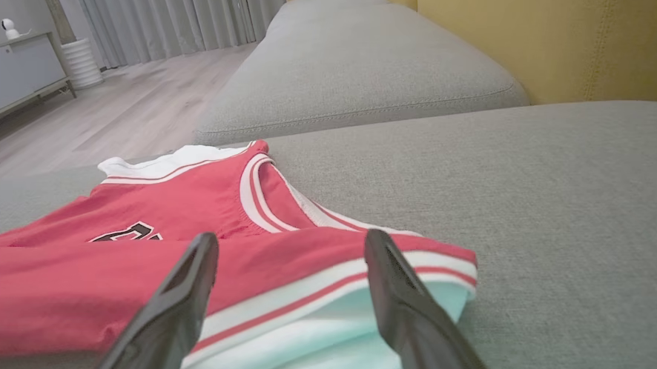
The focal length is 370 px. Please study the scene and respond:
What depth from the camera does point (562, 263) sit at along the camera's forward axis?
20.0 cm

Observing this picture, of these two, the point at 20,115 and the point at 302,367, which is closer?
the point at 302,367

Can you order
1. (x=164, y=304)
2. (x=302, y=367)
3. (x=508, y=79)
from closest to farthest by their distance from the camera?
(x=164, y=304) → (x=302, y=367) → (x=508, y=79)

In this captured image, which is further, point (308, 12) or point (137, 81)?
point (137, 81)

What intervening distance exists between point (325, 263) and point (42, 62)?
305.4 centimetres

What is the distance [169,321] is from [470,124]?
362 mm

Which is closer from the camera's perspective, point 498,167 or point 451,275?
point 451,275

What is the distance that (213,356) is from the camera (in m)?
0.153

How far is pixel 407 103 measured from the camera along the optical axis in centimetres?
56.9

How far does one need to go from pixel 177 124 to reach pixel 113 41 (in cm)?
252.5

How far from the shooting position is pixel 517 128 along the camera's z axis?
355mm

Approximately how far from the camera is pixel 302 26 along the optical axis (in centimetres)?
120.2

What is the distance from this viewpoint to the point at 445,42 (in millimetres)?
768

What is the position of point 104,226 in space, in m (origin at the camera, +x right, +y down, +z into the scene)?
(-0.172, 0.032, 0.262)

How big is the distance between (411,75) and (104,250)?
0.528 metres

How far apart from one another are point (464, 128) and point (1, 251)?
0.382 m

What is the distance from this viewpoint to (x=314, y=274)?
0.588 feet

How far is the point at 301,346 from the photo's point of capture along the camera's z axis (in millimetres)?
158

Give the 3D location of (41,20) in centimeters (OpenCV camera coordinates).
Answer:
(-225.7, -130.8, 268.5)

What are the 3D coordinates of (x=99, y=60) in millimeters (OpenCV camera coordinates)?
(-2328, -1276, 3558)

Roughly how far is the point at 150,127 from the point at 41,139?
0.721 meters

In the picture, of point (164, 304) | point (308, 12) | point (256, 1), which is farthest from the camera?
point (256, 1)

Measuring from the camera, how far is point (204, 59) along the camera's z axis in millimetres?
3138
